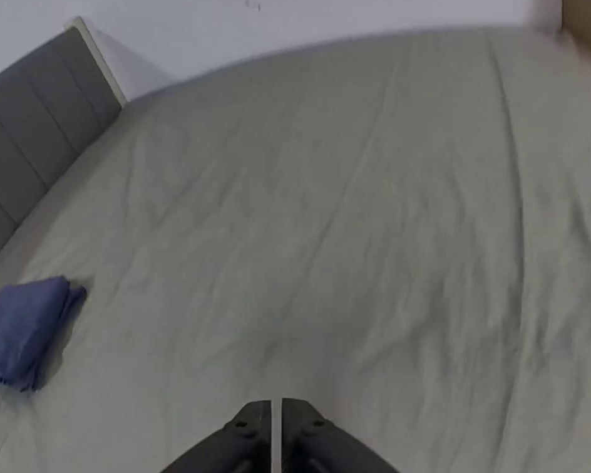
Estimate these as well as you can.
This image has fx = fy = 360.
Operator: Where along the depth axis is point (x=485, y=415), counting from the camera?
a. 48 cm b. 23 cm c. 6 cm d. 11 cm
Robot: b
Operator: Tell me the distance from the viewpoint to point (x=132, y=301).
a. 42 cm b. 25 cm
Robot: a
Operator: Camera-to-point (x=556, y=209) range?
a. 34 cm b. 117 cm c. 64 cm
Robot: a
